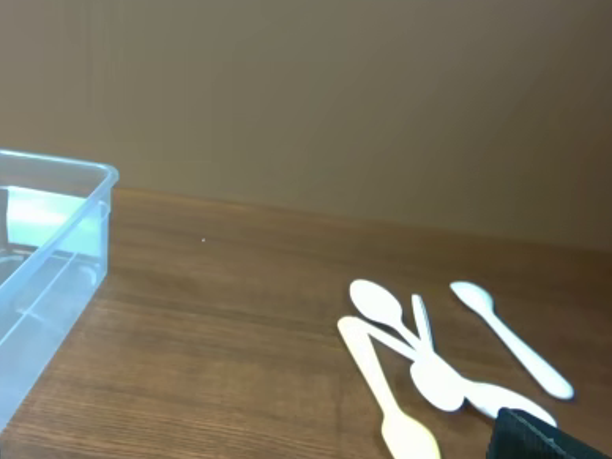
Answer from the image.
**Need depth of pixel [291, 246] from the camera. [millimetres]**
548 millimetres.

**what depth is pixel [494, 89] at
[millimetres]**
579 millimetres.

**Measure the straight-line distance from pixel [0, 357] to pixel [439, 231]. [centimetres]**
51 centimetres.

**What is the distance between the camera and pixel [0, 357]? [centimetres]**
27 centimetres.

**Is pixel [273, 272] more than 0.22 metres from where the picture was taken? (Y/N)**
Y.

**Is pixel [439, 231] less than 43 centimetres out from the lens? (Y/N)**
N.

